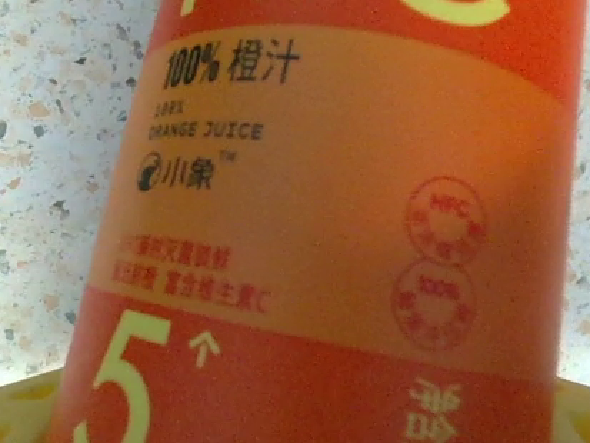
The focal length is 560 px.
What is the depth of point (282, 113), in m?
0.06
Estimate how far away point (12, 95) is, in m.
0.11
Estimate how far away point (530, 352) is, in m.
0.06
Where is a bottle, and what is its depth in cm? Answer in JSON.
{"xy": [355, 190], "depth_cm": 5.7}
